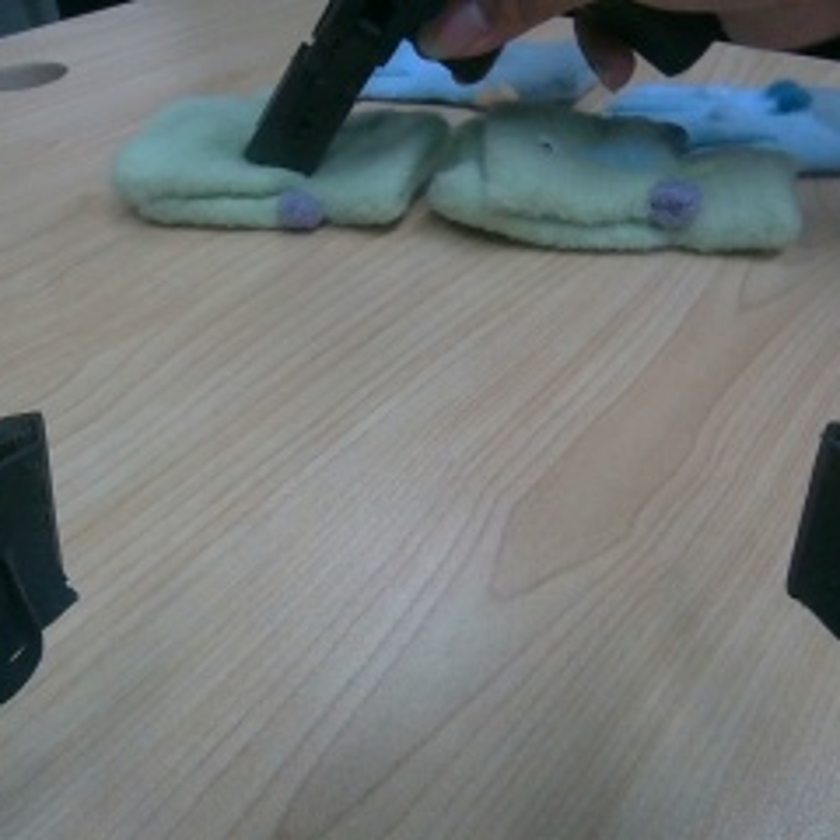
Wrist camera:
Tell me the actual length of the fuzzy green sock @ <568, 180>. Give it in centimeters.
11.3
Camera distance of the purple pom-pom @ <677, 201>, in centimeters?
23.2
